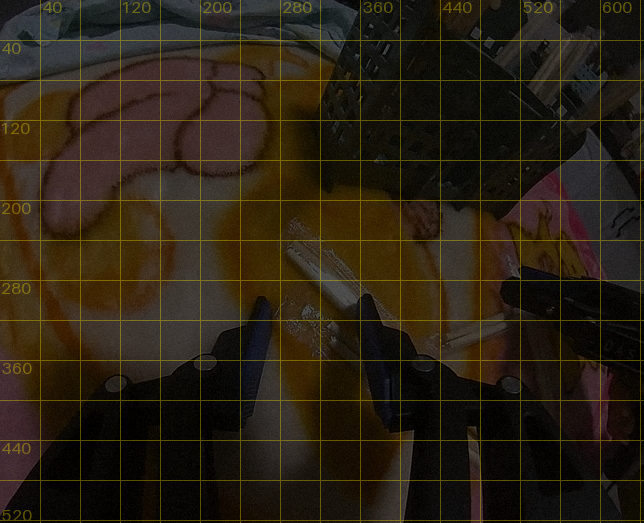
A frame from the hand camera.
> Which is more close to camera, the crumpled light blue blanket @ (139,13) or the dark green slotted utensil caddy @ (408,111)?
dark green slotted utensil caddy
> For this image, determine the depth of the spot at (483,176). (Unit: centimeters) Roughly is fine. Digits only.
18
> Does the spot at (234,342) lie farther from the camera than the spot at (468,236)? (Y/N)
N
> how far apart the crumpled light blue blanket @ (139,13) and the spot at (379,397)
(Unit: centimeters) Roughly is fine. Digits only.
34
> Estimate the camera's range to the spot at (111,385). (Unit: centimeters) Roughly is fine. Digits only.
7
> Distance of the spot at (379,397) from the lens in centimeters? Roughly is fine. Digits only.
8
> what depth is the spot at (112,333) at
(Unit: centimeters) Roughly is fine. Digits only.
9
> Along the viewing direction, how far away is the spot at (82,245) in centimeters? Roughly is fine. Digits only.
10
